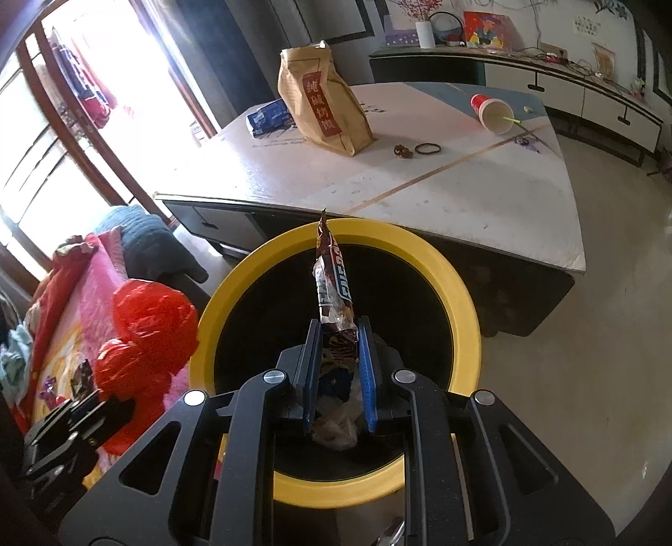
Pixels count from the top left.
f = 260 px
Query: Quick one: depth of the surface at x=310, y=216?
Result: 0.44 m
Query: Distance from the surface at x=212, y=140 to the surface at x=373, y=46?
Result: 1.45 m
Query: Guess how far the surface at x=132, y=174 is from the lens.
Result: 1.23 m
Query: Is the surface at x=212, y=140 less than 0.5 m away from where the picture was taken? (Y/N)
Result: N
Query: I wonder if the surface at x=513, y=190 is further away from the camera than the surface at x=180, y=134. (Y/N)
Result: N
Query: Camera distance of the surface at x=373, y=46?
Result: 1.41 m
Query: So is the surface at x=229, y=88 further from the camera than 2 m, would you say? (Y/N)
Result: N
